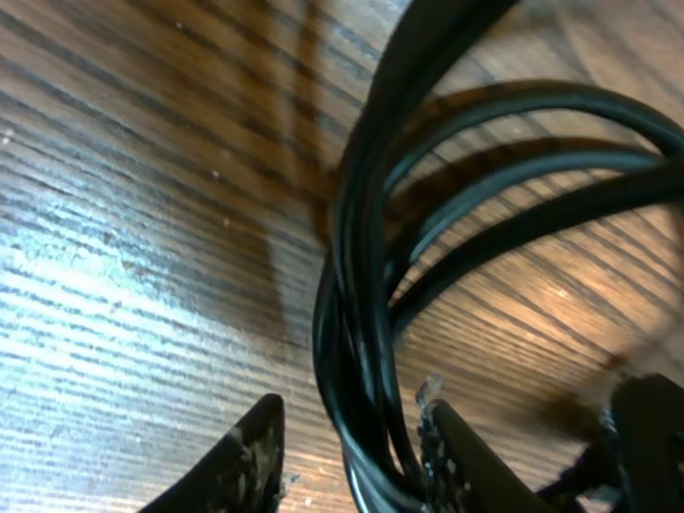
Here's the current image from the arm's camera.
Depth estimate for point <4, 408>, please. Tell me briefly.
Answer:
In this image, the depth of point <4, 408> is roughly 97mm.
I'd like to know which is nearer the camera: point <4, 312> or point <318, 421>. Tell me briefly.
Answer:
Out of point <4, 312> and point <318, 421>, closest to the camera is point <4, 312>.
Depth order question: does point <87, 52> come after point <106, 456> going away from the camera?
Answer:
No
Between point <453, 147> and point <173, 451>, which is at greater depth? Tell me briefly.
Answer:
In this photo, of point <453, 147> and point <173, 451>, the more distant one is point <173, 451>.
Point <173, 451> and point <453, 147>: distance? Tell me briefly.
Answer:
As the crow flies, point <173, 451> to point <453, 147> is 96mm.
